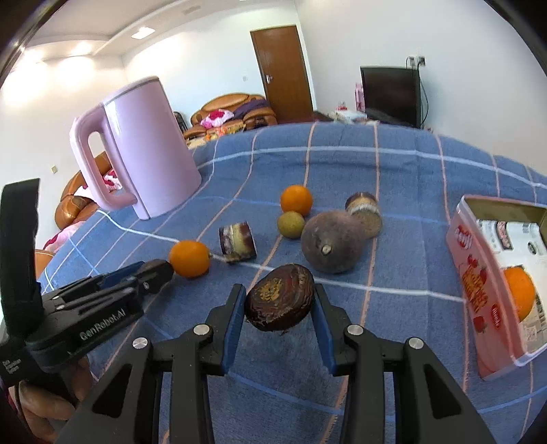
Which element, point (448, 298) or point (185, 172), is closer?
point (448, 298)

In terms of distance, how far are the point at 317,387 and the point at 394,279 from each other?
0.324 feet

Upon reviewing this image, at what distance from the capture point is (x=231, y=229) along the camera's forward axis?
0.182m

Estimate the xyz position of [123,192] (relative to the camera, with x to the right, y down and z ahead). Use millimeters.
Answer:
(-237, -67, 261)

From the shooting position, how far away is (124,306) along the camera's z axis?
92mm

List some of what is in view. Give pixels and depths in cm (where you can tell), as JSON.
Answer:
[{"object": "tall pink kettle", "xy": [147, 150], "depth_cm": 24.5}, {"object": "pink box", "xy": [479, 273]}, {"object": "big brown round fruit", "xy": [332, 241], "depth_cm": 13.9}, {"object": "orange", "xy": [190, 263], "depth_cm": 17.3}, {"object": "small yellow-green fruit", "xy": [291, 224], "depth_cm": 19.2}]

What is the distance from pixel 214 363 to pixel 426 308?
0.143 meters

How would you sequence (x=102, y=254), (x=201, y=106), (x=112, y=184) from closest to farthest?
1. (x=102, y=254)
2. (x=112, y=184)
3. (x=201, y=106)

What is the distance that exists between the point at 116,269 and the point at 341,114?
6.997 feet

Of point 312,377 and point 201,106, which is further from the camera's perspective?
point 201,106

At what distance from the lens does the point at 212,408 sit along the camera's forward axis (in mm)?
97

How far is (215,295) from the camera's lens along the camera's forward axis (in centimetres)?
16.9

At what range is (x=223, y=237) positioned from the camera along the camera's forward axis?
17.9 centimetres

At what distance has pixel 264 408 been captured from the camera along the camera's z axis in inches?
3.72

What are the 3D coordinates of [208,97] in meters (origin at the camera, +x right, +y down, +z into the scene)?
(-1.296, -2.647, 3.262)

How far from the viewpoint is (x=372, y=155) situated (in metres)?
0.226

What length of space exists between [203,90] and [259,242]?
14.027 ft

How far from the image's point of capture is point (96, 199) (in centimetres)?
21.4
